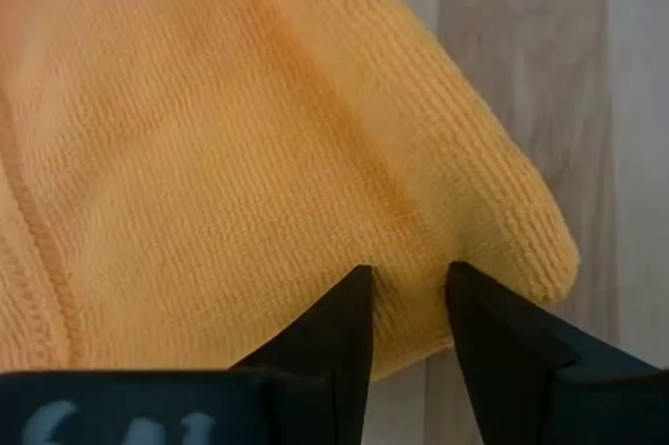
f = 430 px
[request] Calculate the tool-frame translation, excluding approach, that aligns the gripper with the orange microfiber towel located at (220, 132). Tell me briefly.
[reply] Shift 5.1 centimetres left and 3.5 centimetres up.
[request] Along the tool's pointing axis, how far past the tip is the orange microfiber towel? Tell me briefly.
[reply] About 2.1 centimetres, forward only.
